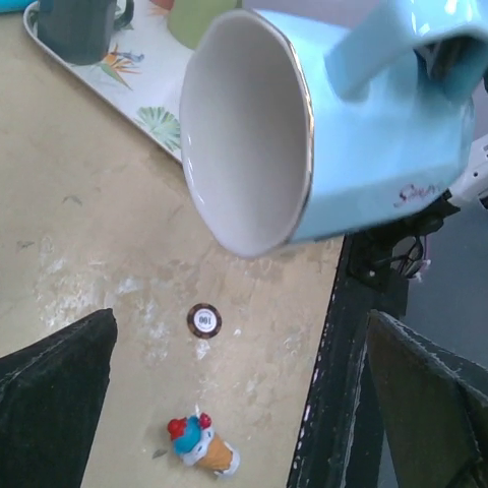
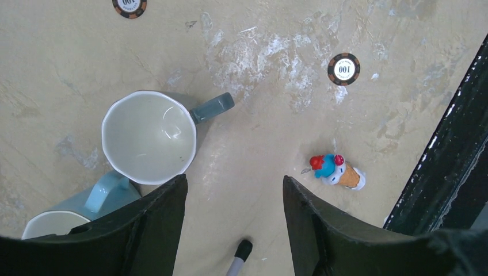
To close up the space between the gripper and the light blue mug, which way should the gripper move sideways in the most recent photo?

left

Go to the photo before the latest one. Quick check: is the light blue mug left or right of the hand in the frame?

right

